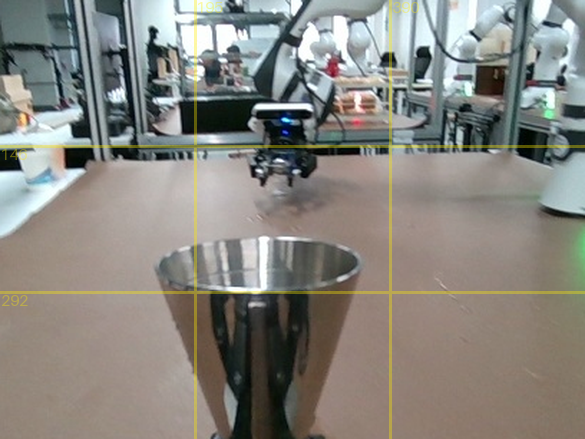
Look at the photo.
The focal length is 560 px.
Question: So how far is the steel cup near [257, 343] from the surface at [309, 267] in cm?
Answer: ~3.9 cm

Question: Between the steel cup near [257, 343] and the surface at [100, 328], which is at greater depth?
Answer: the surface at [100, 328]

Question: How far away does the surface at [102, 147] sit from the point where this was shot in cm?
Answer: ~151.4 cm

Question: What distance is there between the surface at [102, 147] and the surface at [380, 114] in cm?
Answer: ~133.7 cm

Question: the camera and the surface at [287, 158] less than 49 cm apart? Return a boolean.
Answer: false

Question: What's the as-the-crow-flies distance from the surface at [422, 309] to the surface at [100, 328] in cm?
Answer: ~35.5 cm

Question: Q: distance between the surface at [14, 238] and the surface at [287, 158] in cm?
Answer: ~49.6 cm

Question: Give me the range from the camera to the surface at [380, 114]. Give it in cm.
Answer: ~247.4 cm

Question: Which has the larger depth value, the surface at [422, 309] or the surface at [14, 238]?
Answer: the surface at [14, 238]

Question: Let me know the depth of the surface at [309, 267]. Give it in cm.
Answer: ~14.3 cm

